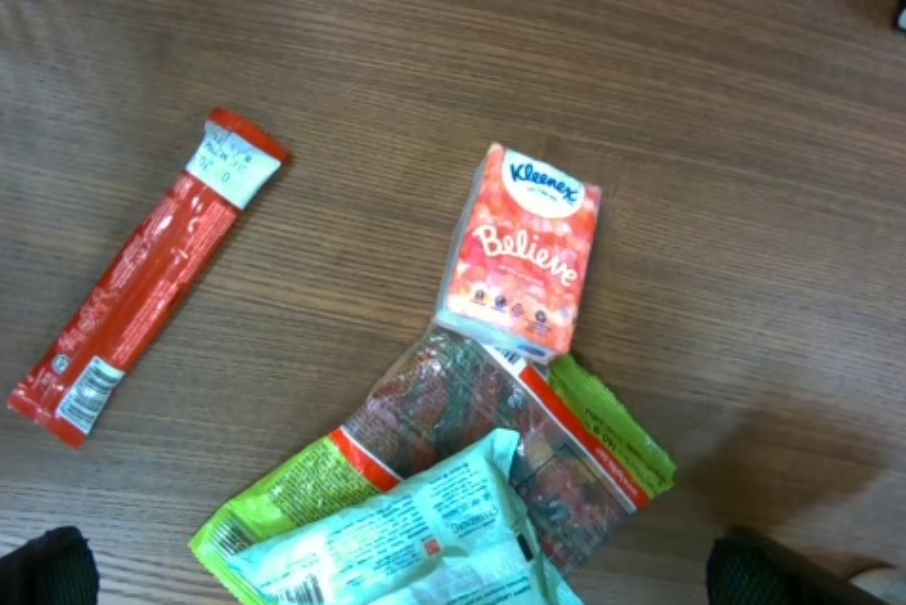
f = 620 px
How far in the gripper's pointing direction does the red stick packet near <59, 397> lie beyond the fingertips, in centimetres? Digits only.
14.5
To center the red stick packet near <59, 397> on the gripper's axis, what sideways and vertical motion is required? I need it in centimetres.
left 14.2; down 5.8
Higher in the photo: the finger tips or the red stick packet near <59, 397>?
the red stick packet near <59, 397>
